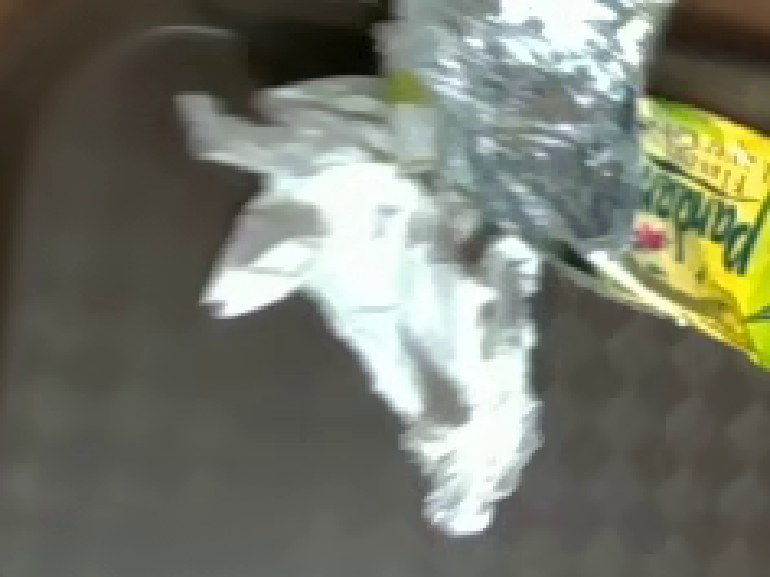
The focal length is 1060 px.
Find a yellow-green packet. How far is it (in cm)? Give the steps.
Pixel: (722, 268)
Endpoints: (695, 324), (753, 130)
Size in pixels = √((753 − 695)² + (324 − 130)²) = 202 px
Real size ≈ 5.0 cm
Distance from the camera = focal length × real size ÷ size in pixels = 1060 × 5.0 ÷ 202 = 26.2 cm
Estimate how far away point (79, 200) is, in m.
0.231
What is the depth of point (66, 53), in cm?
22.7
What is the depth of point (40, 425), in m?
0.230
